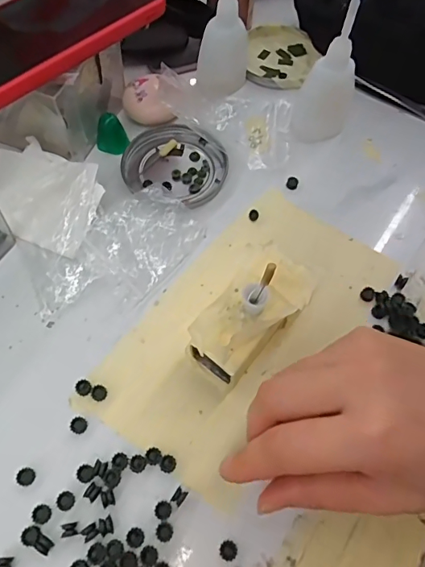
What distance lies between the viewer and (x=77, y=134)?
33.7 cm

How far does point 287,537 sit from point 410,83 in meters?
0.35

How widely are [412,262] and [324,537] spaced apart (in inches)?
7.07

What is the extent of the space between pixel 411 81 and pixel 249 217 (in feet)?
0.63

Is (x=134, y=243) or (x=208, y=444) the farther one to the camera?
(x=134, y=243)

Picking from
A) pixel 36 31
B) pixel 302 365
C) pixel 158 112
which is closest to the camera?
pixel 302 365

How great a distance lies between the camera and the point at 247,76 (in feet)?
1.31

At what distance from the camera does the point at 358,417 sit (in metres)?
0.19

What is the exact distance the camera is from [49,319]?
0.954 ft

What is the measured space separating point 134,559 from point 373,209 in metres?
0.27

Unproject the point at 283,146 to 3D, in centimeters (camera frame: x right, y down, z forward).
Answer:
(5.6, -10.8, 35.1)

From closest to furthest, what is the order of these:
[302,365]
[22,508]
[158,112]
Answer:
[302,365] < [22,508] < [158,112]

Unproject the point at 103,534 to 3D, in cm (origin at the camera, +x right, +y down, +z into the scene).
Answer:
(-5.4, 12.3, 23.9)

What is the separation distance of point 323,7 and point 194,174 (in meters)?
0.19

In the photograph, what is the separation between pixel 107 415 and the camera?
265 mm

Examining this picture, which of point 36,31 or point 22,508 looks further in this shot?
point 36,31

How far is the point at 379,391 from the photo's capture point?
0.19m

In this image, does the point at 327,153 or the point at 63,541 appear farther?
the point at 327,153

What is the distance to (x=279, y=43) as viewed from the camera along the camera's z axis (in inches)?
16.62

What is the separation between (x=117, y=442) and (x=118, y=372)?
0.04m

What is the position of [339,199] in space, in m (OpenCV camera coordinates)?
(0.095, -0.064, 0.342)

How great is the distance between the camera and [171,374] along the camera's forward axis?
279 millimetres

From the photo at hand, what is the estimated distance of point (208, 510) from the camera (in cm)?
24.9
